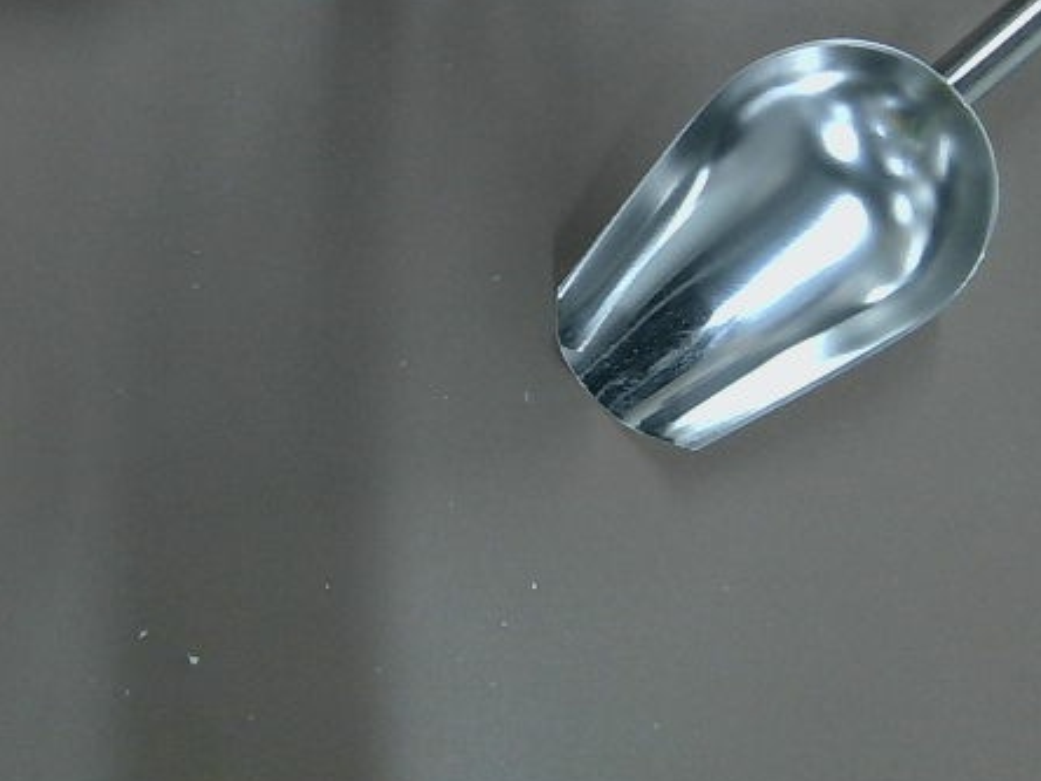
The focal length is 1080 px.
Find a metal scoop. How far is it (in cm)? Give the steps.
Position in the image: (814, 214)
Opposite edges: (799, 47), (988, 236)
Apparent size = sqrt((988 - 799)^2 + (236 - 47)^2) = 267 px
Physical size ≈ 8.3 cm
Depth = focal length * physical size / apparent size = 1080 * 8.3 / 267 = 33.6 cm
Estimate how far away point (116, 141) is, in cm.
38.5
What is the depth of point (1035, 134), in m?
0.380
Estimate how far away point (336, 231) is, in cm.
38.0
